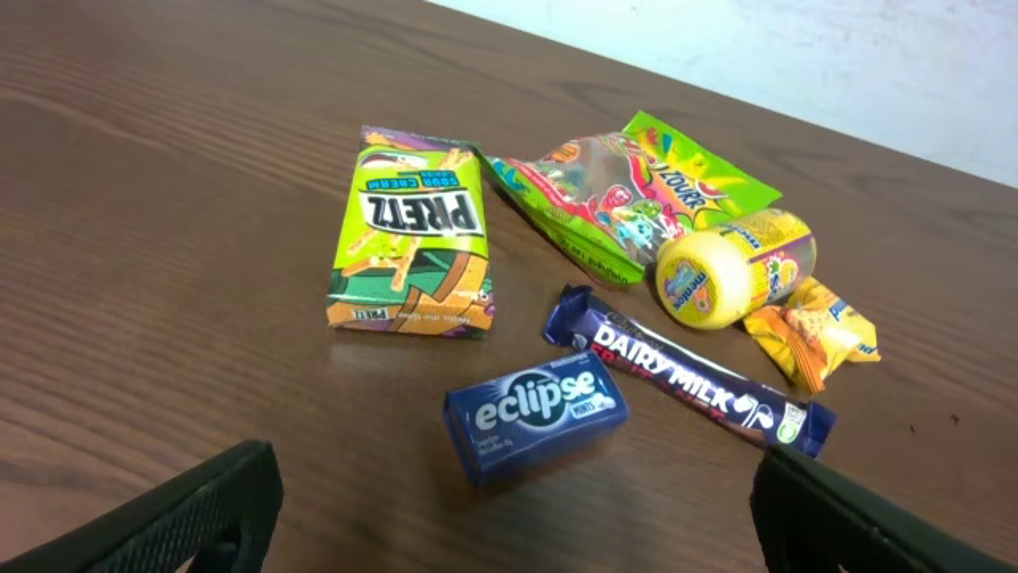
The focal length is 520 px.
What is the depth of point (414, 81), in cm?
43.7
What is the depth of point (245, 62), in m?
0.40
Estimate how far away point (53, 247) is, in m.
0.25
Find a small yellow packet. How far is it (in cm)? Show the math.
Location: (815, 335)
Edges: (775, 361), (857, 311)
Apparent size = √((857 − 775)² + (361 − 311)²) = 96 px
True size ≈ 5.2 cm
Distance from the camera = focal length × true size ÷ apparent size = 520 × 5.2 ÷ 96 = 28.2 cm
